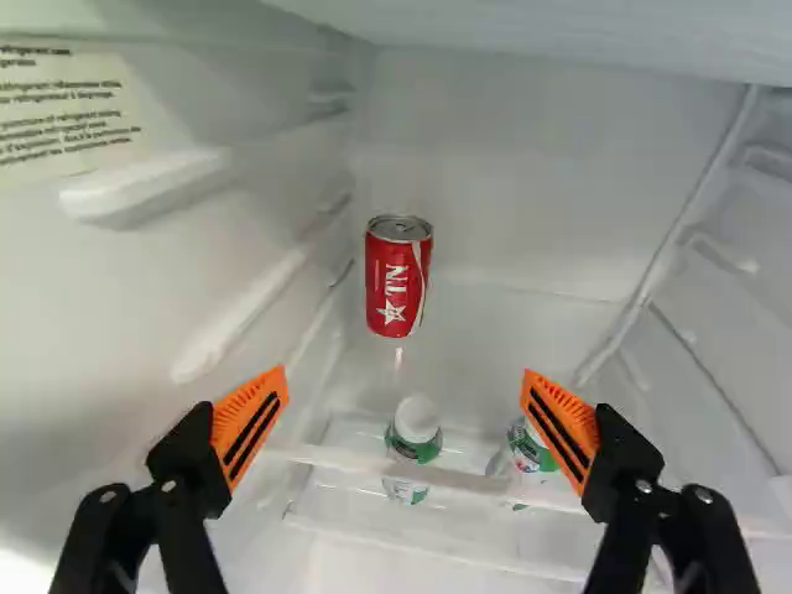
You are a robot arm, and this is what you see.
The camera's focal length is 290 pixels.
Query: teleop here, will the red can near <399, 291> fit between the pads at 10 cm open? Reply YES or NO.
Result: YES
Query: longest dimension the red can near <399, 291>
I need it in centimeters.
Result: 11.0
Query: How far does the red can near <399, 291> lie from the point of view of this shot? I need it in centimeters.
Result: 24.9
